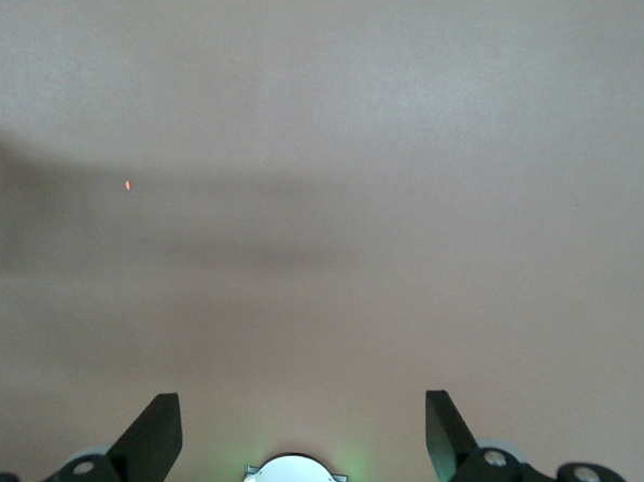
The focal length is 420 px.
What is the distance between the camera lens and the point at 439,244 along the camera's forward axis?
2.057 feet

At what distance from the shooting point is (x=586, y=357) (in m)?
0.658

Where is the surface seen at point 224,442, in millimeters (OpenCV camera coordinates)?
(-177, 368, 755)

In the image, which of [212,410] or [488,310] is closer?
[488,310]

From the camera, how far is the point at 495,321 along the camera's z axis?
653 mm

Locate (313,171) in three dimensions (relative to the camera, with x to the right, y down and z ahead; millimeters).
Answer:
(-11, -101, 612)

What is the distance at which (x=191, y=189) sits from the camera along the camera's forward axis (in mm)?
633

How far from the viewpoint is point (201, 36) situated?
1.883ft

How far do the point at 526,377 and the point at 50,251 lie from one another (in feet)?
2.640

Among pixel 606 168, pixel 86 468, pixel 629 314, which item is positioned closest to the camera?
pixel 86 468

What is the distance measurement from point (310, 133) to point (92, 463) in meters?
0.536

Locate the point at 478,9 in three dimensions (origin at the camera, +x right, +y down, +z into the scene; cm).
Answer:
(20.5, -30.3, 53.8)

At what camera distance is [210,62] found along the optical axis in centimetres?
58.2

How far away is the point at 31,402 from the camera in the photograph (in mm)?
762

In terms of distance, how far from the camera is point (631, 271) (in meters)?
0.615

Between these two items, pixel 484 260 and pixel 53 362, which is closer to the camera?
pixel 484 260

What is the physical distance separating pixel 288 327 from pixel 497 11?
1.788 ft

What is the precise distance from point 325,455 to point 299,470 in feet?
0.182

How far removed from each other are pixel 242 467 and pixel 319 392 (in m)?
0.223

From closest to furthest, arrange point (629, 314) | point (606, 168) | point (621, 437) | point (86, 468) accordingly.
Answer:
point (86, 468) → point (606, 168) → point (629, 314) → point (621, 437)

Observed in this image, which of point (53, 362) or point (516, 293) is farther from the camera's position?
point (53, 362)

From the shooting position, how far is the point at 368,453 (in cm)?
73.9

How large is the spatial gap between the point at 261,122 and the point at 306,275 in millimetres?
240
